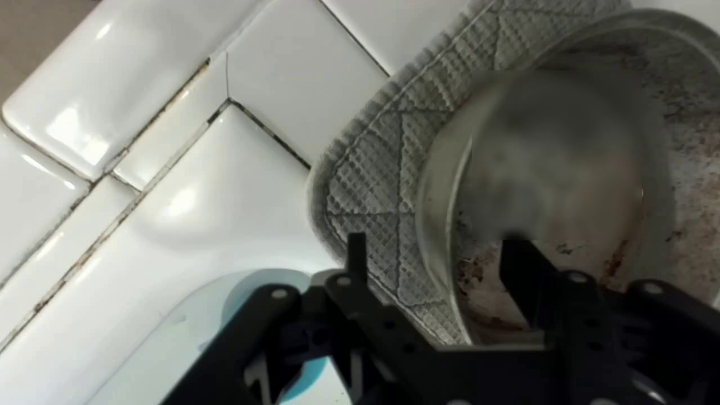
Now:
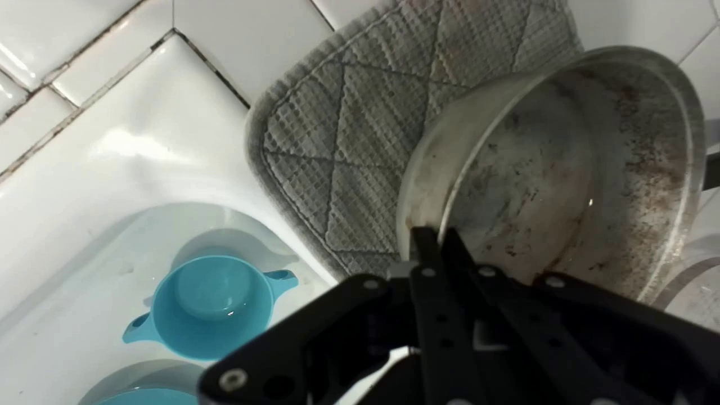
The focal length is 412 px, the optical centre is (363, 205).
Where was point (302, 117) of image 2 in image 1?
[363, 174]
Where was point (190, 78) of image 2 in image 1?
[248, 147]
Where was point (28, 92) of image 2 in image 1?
[90, 183]
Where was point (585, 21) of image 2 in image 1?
hidden
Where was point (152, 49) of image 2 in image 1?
[209, 123]
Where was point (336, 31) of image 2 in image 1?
[390, 78]
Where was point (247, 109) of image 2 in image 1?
[308, 173]
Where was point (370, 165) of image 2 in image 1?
hidden
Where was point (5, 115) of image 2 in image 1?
[70, 208]
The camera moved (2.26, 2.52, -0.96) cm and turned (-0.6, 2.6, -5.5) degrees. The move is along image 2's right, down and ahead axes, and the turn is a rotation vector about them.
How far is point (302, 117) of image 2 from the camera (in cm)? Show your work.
Same point in image 1: (363, 174)
Lens distortion: small
Without the rotation = (363, 174) rotated by (0.6, -2.6, 5.5) degrees = (347, 169)
Shift in y = 169 - 117 = 52 px
Pixels from centre = 169 - 205 = -36 px
Depth = (focal length · move down - pixels from centre · move ahead) / shift = (412 · 2.52 - (-36) · (-0.96)) / 52 = (1038.24 - 34.56) / 52 = 1003.68 / 52 = 19.3 cm
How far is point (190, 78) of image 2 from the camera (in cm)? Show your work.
Same point in image 1: (248, 147)
Lens distortion: small
Without the rotation = (248, 147) rotated by (0.6, -2.6, 5.5) degrees = (234, 130)
Shift in y = 130 - 78 = 52 px
Pixels from centre = 130 - 205 = -75 px
Depth = (focal length · move down - pixels from centre · move ahead) / shift = (412 · 2.52 - (-75) · (-0.96)) / 52 = (1038.24 - 72) / 52 = 966.24 / 52 = 18.6 cm
